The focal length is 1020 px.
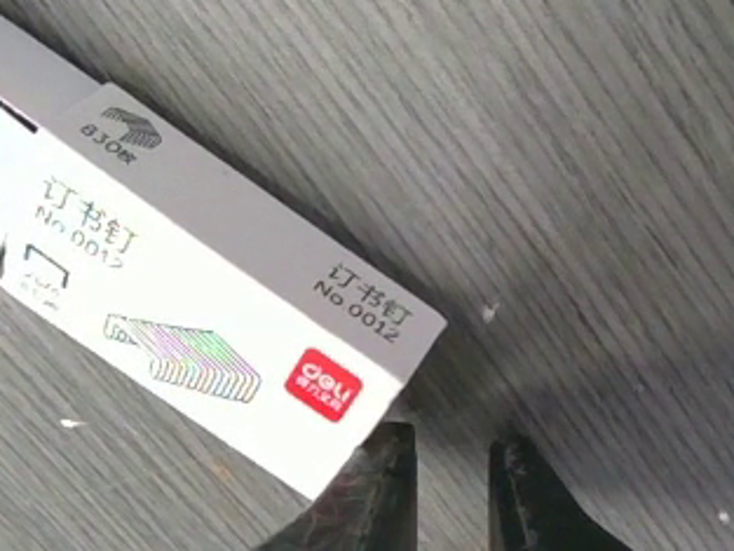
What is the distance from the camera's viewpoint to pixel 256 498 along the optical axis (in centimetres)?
17.5

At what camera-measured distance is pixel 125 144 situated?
131mm

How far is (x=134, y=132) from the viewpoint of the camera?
0.133 metres

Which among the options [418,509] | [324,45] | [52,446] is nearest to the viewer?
[324,45]

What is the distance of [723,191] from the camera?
11.3 centimetres

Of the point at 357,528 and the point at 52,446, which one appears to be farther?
the point at 52,446

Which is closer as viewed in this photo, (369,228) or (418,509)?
(369,228)

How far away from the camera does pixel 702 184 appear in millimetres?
113

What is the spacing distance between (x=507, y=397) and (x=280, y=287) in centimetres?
3.7

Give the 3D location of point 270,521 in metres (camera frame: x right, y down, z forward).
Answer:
(-0.016, 0.043, 0.177)

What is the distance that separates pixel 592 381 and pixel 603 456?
0.043ft

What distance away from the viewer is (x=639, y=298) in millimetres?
125

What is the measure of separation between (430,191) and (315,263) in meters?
0.017

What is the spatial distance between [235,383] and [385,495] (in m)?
0.029

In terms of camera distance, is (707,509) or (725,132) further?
(707,509)

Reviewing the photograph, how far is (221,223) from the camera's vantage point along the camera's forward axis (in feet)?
0.422

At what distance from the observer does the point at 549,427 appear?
0.464 feet

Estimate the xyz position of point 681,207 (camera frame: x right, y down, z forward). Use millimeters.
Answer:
(37, -8, 116)

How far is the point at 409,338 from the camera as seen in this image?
0.128 m

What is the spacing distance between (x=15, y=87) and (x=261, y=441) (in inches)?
2.12

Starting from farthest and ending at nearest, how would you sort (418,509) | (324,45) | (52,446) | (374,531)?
1. (52,446)
2. (418,509)
3. (324,45)
4. (374,531)

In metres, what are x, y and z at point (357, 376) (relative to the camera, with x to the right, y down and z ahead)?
(-0.001, 0.012, 0.125)
